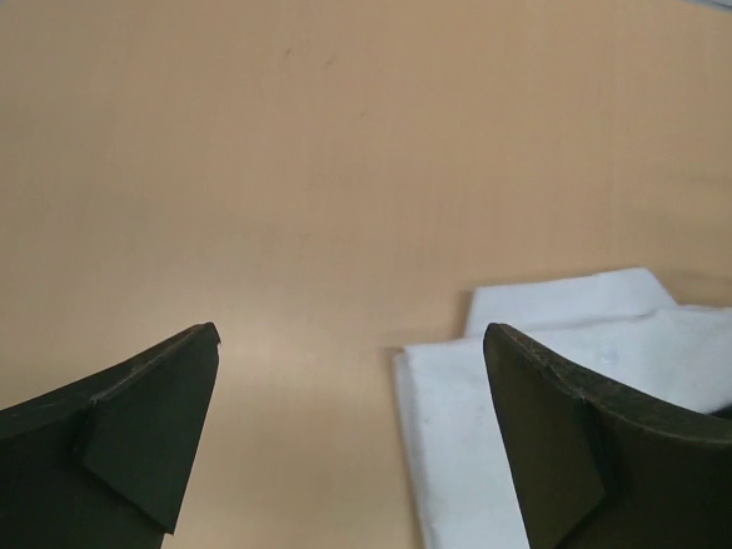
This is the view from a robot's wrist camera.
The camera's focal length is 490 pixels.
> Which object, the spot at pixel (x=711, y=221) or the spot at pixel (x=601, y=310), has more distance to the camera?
spot at pixel (x=711, y=221)
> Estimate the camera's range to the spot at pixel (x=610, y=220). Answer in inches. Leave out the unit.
15.8
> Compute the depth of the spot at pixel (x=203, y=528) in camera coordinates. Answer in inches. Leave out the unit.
12.1
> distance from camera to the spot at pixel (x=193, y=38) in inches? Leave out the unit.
15.1
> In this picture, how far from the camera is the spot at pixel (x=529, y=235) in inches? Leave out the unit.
15.2
